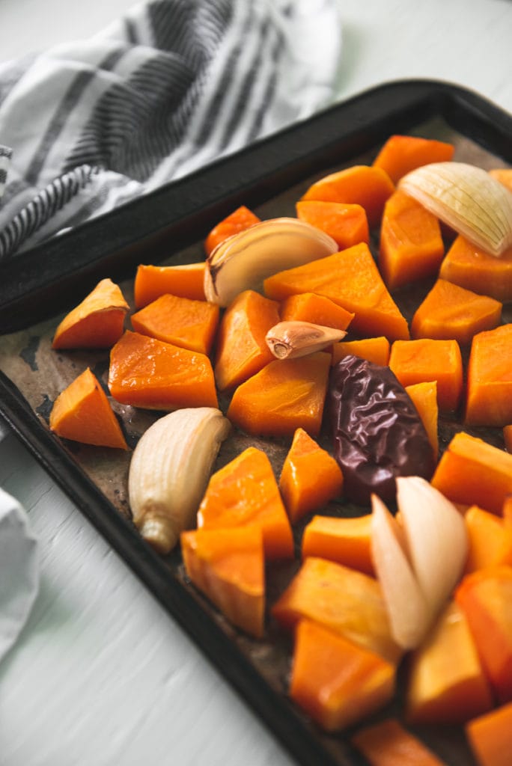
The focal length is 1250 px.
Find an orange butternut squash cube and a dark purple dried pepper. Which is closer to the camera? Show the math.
Orange butternut squash cube: at (346, 290), depth ≈ 52.2 cm
Dark purple dried pepper: at (374, 431), depth ≈ 46.7 cm
Compare the depths: 46.7 < 52.2
Closer to the camera: dark purple dried pepper
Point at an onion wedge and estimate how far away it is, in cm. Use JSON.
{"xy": [397, 579], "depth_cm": 40.9}
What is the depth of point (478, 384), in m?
0.487
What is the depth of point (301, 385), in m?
0.490
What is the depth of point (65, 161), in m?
0.594
